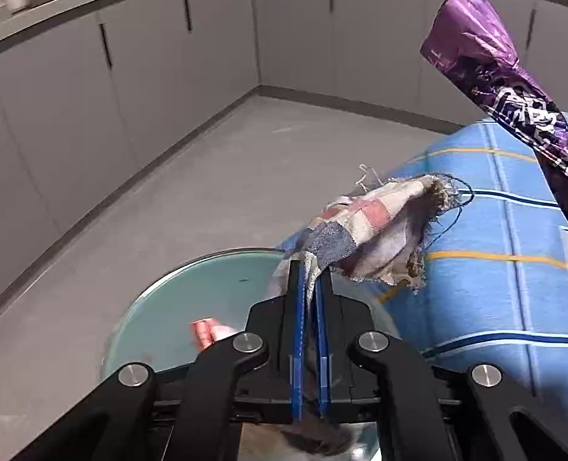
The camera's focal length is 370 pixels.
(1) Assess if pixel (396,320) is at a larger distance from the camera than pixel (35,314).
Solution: no
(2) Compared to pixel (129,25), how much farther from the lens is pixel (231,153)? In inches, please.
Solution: 19.7
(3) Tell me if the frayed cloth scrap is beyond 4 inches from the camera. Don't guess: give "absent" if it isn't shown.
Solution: yes
